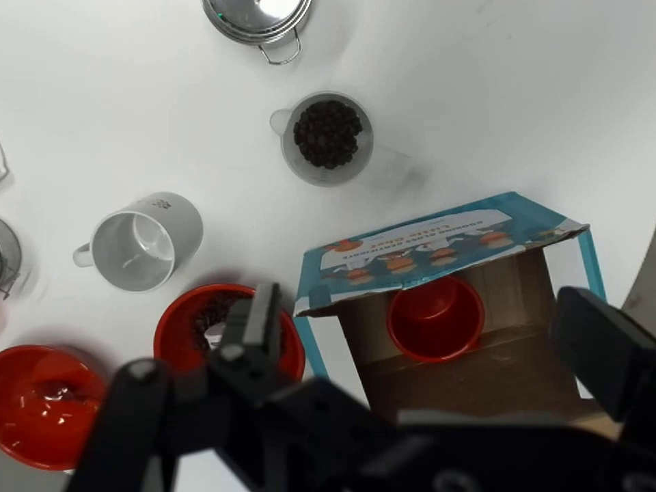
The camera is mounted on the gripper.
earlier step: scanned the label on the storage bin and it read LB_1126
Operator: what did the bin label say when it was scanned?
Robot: the bin label read LB_1126.
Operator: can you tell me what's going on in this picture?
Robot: a black gripper is over a white surface with red containers, a mug, a clear cup of dark beans and an open cardboard box.
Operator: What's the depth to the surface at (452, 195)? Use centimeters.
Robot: 54.3
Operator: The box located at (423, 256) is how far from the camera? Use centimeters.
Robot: 43.9
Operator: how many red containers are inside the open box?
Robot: just one
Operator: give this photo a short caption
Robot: gripper above kitchen items on a white table
